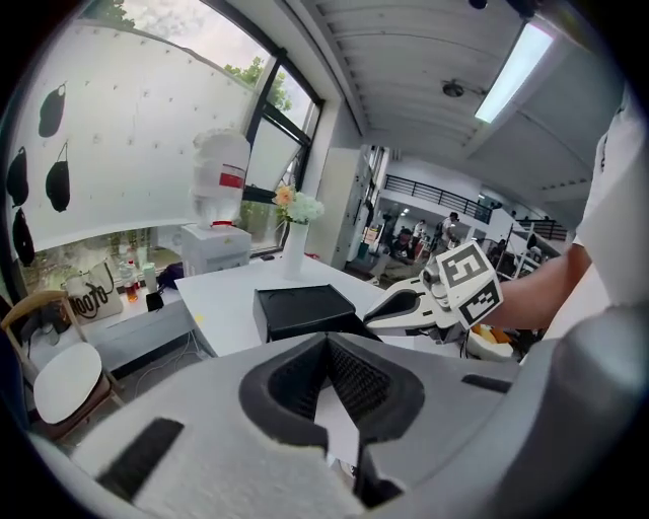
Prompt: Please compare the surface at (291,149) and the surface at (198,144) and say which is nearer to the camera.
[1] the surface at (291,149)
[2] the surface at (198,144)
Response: 2

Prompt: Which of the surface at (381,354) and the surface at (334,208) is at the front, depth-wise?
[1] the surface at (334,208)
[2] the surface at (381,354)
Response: 2

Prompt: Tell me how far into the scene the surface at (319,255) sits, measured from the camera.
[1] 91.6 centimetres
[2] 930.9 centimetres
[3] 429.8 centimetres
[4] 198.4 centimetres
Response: 4

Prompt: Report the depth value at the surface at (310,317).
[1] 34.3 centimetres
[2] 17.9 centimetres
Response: 1

